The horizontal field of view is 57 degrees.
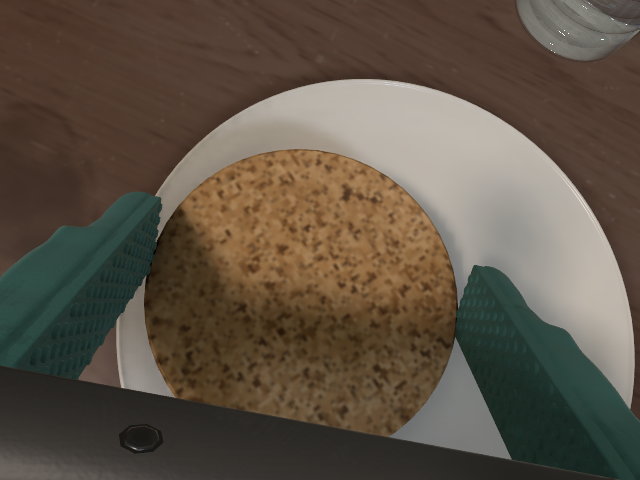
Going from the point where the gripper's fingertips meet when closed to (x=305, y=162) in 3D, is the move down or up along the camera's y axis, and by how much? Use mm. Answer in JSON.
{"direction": "up", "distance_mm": 34}

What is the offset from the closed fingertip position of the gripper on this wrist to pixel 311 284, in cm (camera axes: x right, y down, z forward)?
(-0.1, 0.6, 0.0)

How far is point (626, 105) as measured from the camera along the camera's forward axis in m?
0.286

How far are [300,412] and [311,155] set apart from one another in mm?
83

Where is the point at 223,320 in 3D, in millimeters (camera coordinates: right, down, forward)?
(-30, 25, 179)

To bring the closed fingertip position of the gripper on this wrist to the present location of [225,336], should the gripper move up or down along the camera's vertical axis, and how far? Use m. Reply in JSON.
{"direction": "down", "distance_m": 0.021}

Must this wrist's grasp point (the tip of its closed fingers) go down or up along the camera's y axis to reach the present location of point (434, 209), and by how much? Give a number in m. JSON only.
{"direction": "up", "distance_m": 0.021}

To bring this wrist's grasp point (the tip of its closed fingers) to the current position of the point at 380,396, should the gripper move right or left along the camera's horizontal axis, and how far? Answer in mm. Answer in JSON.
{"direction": "right", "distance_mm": 21}

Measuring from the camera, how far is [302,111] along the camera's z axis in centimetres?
24.1

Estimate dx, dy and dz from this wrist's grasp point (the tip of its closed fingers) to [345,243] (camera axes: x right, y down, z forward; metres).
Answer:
(0.010, -0.007, 0.006)

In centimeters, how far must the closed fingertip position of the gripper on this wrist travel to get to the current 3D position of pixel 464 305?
5.0

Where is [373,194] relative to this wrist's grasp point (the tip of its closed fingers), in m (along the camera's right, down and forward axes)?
(0.020, -0.023, 0.011)

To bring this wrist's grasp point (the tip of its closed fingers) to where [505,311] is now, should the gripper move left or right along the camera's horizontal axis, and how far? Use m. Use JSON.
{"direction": "right", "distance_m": 0.051}

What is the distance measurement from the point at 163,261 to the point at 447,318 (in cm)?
9.2

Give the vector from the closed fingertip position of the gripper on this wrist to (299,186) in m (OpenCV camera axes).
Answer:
(-0.005, -0.026, 0.009)

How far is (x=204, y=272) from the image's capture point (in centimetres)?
18.2

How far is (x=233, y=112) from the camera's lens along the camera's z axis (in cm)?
25.6

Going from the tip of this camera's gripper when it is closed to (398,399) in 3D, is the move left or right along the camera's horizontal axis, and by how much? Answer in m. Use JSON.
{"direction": "right", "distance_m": 0.026}

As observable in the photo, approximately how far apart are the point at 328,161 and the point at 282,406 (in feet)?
0.265

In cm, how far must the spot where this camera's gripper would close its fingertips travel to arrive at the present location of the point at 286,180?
3.0
